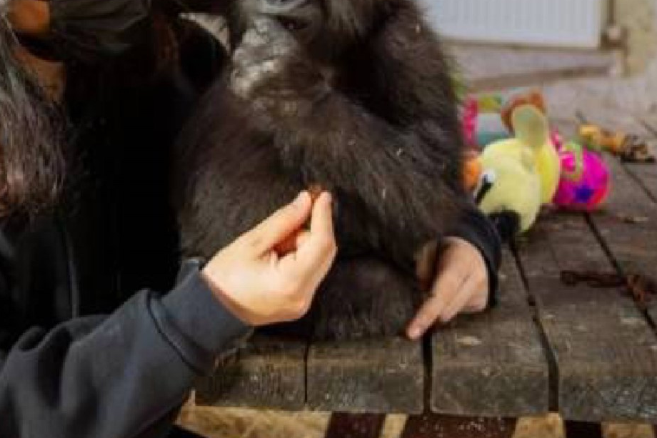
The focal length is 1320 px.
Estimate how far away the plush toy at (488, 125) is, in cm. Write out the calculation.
Edge pixels: (479, 95), (479, 149)
Actual span ≈ 10.1 cm
Apparent span = 149 - 95 = 54 px
Depth = focal length · actual span / apparent span = 1320 · 10.1 / 54 = 246.9 cm
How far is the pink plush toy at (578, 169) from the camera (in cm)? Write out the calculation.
Edge pixels: (581, 144), (581, 211)
Actual span ≈ 10.4 cm
Apparent span = 211 - 144 = 67 px
Depth = focal length · actual span / apparent span = 1320 · 10.4 / 67 = 204.9 cm
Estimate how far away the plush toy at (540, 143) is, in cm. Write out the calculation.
Edge pixels: (519, 94), (549, 204)
Actual span ≈ 17.0 cm
Apparent span = √((549 - 519)² + (204 - 94)²) = 114 px
Depth = focal length · actual span / apparent span = 1320 · 17.0 / 114 = 196.8 cm
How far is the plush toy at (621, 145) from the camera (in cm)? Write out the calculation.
Edge pixels: (577, 137), (655, 156)
Actual span ≈ 15.5 cm
Apparent span = √((655 - 577)² + (156 - 137)²) = 80 px
Depth = focal length · actual span / apparent span = 1320 · 15.5 / 80 = 255.8 cm
